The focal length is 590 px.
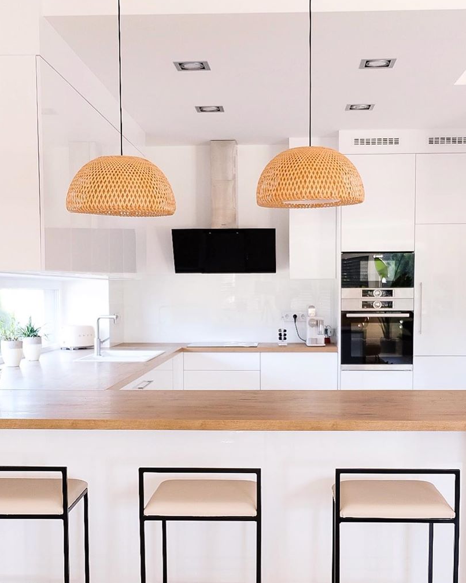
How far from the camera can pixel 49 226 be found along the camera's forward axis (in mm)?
2845

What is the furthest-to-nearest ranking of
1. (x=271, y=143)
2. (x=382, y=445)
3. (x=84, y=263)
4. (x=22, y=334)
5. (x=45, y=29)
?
(x=271, y=143)
(x=22, y=334)
(x=84, y=263)
(x=45, y=29)
(x=382, y=445)

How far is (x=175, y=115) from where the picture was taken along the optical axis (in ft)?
13.9

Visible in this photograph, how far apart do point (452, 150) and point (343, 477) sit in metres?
3.30

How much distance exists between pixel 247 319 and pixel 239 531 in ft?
10.1

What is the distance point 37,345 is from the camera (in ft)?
13.3

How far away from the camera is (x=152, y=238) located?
17.4 feet

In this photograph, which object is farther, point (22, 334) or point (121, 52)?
point (22, 334)

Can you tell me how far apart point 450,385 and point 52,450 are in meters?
3.44

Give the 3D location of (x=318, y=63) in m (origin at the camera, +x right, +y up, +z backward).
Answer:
(0.47, 1.24, -3.24)

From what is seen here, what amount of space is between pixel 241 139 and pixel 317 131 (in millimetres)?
681

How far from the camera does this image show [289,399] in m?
2.44

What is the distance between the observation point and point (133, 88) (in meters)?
3.64

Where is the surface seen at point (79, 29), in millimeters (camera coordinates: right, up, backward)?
(-729, 1243, -2848)

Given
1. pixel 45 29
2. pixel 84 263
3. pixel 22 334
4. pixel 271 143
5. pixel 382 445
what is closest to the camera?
pixel 382 445

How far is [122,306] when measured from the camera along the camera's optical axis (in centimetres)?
544

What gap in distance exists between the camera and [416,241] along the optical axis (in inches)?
186

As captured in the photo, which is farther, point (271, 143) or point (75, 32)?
point (271, 143)

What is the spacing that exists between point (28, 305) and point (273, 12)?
2863 millimetres

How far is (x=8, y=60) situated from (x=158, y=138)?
2.26m

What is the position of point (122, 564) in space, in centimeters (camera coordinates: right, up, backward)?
(-46, -114, -243)

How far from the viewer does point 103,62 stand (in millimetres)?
3244

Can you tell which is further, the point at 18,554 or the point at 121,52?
the point at 121,52
